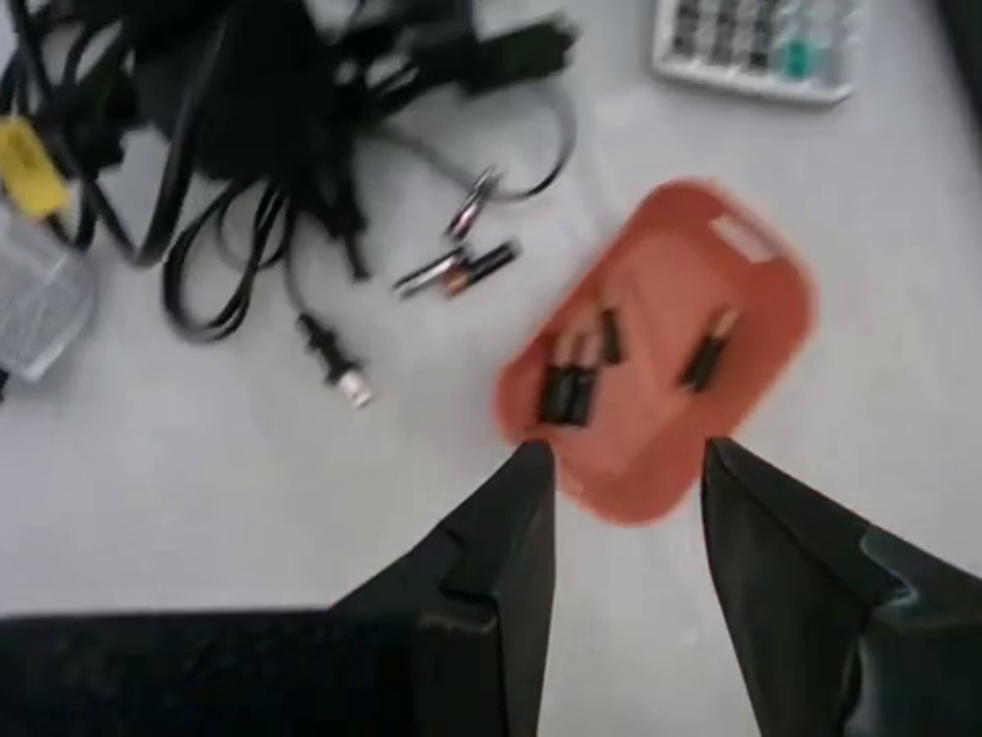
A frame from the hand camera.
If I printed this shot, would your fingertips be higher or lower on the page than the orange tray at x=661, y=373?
lower
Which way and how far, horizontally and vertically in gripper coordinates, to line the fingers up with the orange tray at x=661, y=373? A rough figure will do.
4 cm right and 8 cm down
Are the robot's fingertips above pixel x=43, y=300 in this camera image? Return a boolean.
false
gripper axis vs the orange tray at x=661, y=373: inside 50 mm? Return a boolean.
false
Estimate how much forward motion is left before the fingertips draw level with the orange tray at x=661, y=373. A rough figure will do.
25 cm
